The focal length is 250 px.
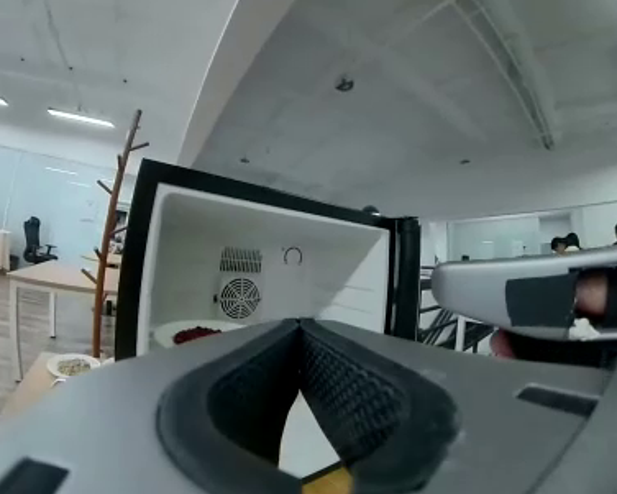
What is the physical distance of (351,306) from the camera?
1.582ft

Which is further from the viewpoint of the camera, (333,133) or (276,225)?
(333,133)

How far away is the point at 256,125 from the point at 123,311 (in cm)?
414.4

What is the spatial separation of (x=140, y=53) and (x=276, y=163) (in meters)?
3.178

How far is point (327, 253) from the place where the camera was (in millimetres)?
547

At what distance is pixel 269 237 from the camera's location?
522 mm

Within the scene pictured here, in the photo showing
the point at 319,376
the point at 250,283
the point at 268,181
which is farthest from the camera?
the point at 268,181

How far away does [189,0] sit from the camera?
5.157 ft

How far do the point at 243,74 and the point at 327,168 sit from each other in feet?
12.942

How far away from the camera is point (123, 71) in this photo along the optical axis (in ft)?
8.069

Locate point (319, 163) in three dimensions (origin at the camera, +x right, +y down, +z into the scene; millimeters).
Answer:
(234, -1722, 4897)

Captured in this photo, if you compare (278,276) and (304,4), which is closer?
(278,276)

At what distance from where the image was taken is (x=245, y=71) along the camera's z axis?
45.07 inches

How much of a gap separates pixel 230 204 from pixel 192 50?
3408 mm

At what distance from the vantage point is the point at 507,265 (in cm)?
9.1

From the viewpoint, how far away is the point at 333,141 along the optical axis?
4.204 meters

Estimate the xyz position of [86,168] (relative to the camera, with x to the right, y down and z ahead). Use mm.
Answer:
(-3916, -1235, 3243)

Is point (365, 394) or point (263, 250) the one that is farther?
point (263, 250)

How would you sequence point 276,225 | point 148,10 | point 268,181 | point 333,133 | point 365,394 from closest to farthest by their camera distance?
point 365,394 → point 276,225 → point 148,10 → point 333,133 → point 268,181

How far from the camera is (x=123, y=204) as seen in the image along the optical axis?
378.7 centimetres

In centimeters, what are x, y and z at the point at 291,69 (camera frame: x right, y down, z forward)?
(-19.0, -216.7, 254.4)

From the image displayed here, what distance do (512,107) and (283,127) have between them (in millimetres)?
3767

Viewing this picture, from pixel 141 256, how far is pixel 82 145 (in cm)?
515.9
